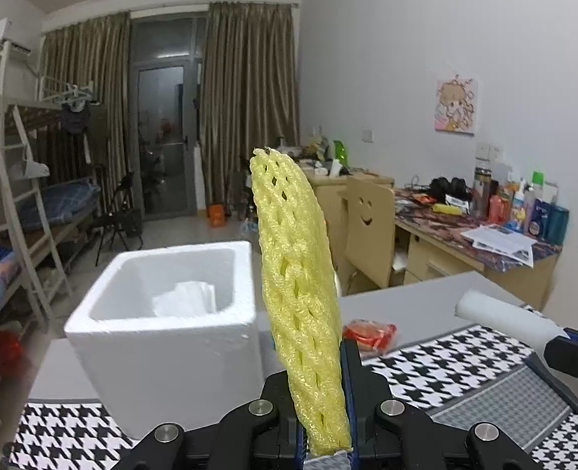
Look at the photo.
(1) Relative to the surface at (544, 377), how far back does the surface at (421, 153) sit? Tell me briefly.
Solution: 138 centimetres farther.
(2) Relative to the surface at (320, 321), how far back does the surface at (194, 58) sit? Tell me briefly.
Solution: 317 centimetres farther.
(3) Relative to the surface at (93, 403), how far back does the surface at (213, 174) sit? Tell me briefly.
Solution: 329 centimetres farther.
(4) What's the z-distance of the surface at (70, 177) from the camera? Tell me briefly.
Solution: Maybe 301 centimetres.
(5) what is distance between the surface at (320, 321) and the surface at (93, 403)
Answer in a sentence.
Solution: That's roughly 40 centimetres.
